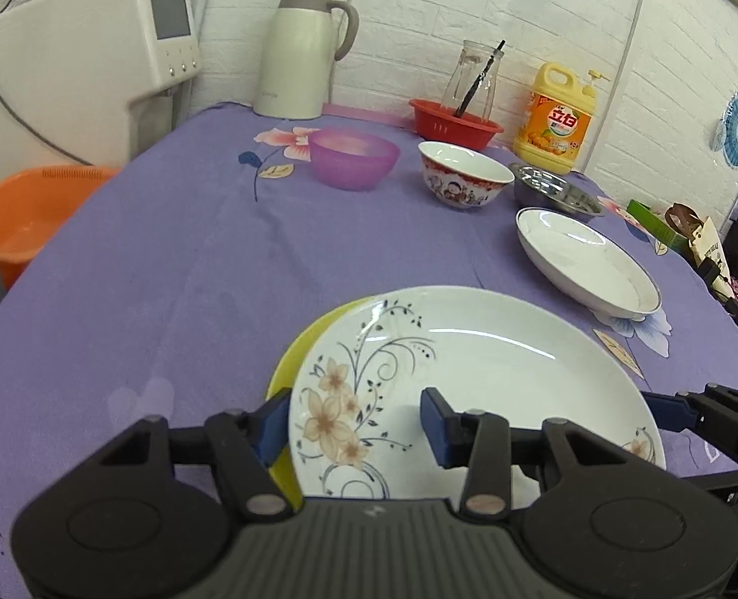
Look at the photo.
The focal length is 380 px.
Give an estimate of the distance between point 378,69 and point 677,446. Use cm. The direct distance between point 378,69 and point 677,446 works out to 78.4 centimetres.
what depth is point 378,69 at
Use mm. Point 378,69 appears at a camera distance of 671 millimetres.
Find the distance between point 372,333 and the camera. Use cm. Point 372,333 lies at roughly 17.5 centimetres from the camera.
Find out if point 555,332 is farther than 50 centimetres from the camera No
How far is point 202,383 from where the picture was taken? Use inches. The range from the camera to point 202,383 is 6.7 inches.
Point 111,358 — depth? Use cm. The distance from the camera to point 111,358 is 16.4 centimetres.
